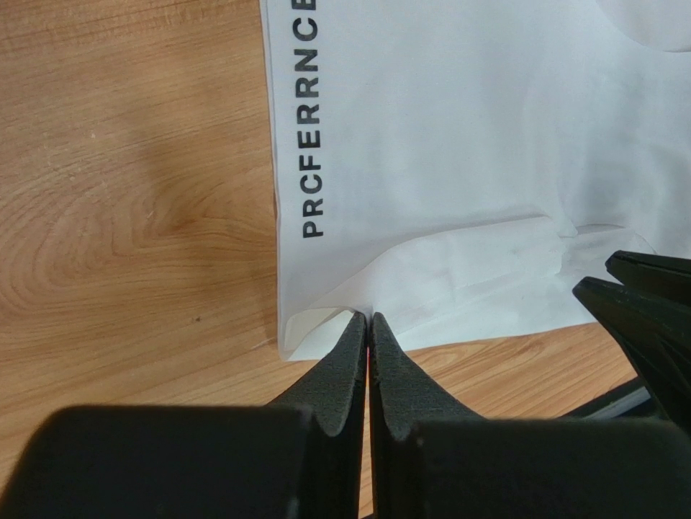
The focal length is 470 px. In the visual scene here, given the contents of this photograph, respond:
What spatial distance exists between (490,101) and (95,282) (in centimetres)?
15.3

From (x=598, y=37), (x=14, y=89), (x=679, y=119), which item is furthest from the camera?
(x=679, y=119)

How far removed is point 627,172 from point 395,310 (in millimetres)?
127

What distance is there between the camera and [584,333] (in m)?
0.242

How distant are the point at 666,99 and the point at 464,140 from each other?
0.346 ft

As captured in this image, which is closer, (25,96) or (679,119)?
(25,96)

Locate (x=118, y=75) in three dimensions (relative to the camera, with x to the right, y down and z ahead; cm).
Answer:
(-6.5, -5.2, 13.7)

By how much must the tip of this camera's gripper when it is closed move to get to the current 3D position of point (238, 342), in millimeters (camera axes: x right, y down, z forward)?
(-48, 11, 29)

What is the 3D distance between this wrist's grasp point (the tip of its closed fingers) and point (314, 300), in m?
0.036

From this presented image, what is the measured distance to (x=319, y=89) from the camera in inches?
6.11

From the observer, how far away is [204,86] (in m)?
0.145

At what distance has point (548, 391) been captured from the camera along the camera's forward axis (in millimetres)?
248

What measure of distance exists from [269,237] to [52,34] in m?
0.083

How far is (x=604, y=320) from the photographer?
18.8 centimetres

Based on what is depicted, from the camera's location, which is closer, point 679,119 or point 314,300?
point 314,300

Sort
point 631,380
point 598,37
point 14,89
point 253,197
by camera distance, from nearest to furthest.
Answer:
point 14,89
point 253,197
point 598,37
point 631,380

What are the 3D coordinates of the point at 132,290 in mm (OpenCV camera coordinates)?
(-70, 10, 159)

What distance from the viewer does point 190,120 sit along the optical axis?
14.7 centimetres

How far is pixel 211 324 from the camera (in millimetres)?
172

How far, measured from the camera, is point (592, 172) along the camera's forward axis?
0.203 meters

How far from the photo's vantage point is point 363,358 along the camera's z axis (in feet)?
0.350

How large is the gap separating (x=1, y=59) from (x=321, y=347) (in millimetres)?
134

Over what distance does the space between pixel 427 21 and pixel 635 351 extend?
0.152 m

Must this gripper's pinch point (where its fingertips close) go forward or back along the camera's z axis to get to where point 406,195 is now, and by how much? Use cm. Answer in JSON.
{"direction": "forward", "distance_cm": 2.9}

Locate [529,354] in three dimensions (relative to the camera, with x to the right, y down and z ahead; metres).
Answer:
(0.094, 0.048, 0.233)

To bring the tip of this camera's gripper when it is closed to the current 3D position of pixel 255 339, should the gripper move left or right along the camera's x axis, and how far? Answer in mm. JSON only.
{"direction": "left", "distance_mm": 42}

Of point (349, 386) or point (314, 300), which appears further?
point (314, 300)
